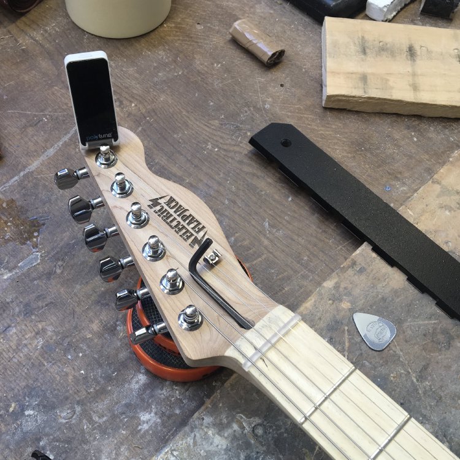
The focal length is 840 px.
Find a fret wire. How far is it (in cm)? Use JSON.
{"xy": [327, 394], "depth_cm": 45.8}
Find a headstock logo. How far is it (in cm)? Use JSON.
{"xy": [179, 219], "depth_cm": 51.5}
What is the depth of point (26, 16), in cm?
70.3
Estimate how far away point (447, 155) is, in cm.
63.3
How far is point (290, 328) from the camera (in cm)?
47.7
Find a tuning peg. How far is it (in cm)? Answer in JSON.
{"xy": [147, 333], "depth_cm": 49.1}
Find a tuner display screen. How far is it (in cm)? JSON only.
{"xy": [92, 100], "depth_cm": 49.4}
